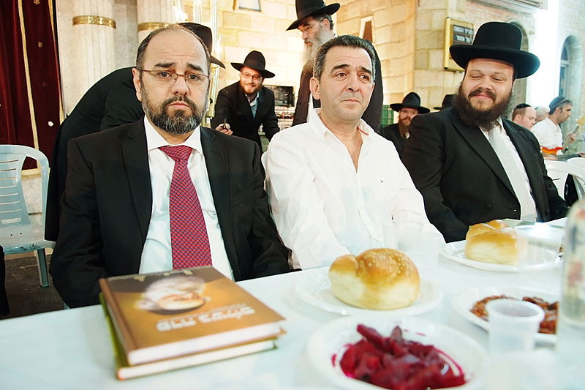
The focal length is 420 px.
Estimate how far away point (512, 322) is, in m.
0.484
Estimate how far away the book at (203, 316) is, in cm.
61.5
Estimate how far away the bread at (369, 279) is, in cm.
72.9
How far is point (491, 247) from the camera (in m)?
0.952
